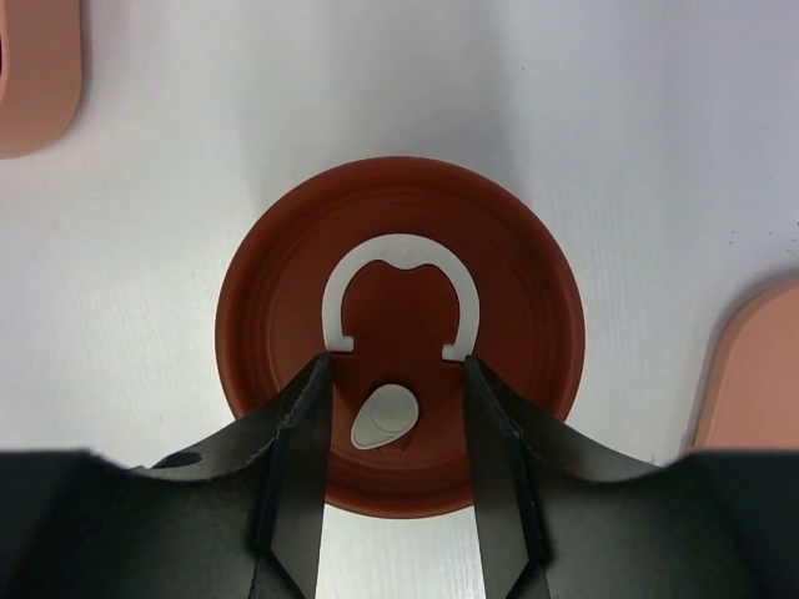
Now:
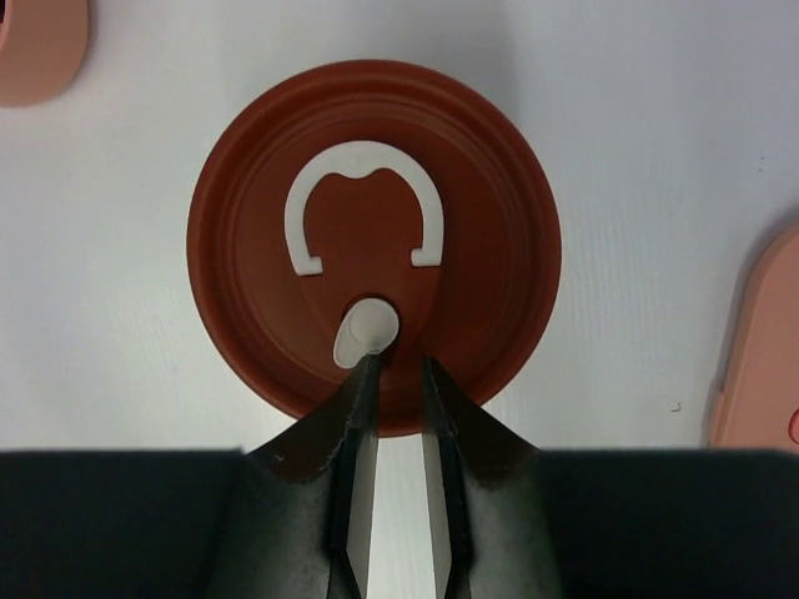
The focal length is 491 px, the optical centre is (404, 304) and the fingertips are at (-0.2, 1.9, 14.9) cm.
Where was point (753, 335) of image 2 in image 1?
[722, 394]
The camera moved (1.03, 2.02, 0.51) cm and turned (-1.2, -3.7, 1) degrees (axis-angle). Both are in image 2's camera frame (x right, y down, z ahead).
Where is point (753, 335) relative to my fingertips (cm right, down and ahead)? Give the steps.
Same point in image 1: (722, 394)
Lens distortion: small
With the camera's turn undone = (722, 394) rotated by (1.2, 3.7, -1) degrees = (769, 381)
Shift in y = 381 - 335 = 46 px
Pixels from centre = 381 - 304 = 77 px
Depth = (focal length × move down - pixels from centre × move ahead) / shift = (491 × 2.02 - 77 × 0.51) / 46 = (991.82 - 39.27) / 46 = 952.55 / 46 = 20.7 cm
Right of the camera ≈ 14.9 cm
Down from the camera ≈ 1.3 cm
From the fingertips = (right, down, depth) - fingertips = (14.9, 1.3, 20.7) - (-0.2, 1.9, 14.9) = (15.1, -0.6, 5.8) cm
Would the fingertips close on that exact spot? no
